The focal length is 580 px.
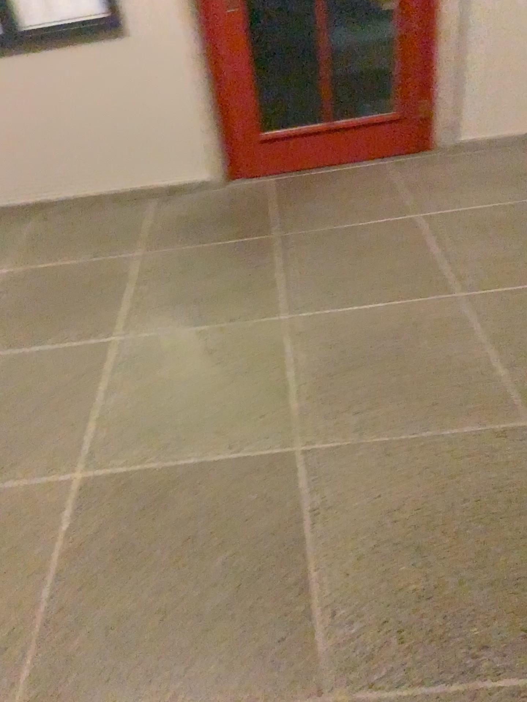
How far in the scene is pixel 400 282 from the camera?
2375 millimetres

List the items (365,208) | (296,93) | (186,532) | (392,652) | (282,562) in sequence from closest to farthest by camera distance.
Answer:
(392,652)
(282,562)
(186,532)
(365,208)
(296,93)

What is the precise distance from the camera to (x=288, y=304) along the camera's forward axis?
2354 mm

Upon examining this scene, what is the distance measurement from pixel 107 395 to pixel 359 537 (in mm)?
1032

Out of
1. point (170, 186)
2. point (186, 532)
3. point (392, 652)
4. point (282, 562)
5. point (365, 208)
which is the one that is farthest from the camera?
point (170, 186)

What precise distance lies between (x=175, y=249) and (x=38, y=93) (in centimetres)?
114

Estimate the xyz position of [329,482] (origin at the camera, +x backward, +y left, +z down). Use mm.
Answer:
(-1636, -189, 392)

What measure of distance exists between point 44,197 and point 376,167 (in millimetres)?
1933

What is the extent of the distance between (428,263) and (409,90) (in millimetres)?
1204

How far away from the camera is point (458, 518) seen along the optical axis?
4.90 feet

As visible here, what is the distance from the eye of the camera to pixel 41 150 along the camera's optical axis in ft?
10.6

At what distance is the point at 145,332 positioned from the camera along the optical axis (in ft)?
7.65

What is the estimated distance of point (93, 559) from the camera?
1.55m

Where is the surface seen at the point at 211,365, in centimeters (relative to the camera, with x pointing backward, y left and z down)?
(-212, 19, 8)

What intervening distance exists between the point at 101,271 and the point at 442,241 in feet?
5.19

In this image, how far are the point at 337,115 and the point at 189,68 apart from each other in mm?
837

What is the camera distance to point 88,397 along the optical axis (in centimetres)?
206

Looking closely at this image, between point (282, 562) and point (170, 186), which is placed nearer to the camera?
point (282, 562)

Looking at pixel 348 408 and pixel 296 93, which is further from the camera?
pixel 296 93

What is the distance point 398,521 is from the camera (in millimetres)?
1513

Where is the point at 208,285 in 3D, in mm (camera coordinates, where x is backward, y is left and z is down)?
(-2551, 235, -256)

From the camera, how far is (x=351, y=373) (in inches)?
78.3

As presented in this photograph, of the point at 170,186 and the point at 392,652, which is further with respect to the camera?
the point at 170,186
